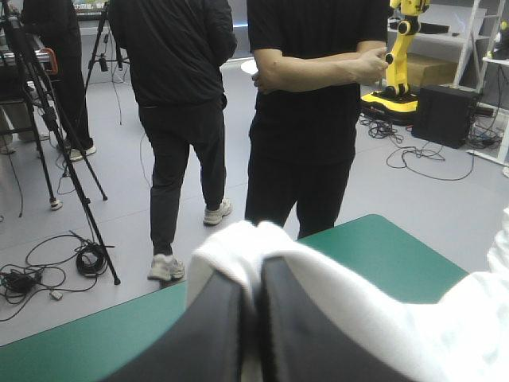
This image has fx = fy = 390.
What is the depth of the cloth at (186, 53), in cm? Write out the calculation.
True size ≈ 42.3 cm
Edge pixels: (128, 53), (233, 53)
Size in the image = 233 - 128 = 105 px
Distance = focal length * true size / size in the image = 390 * 42.3 / 105 = 157.1 cm
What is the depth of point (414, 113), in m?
3.88
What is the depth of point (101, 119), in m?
4.13
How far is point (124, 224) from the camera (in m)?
2.49
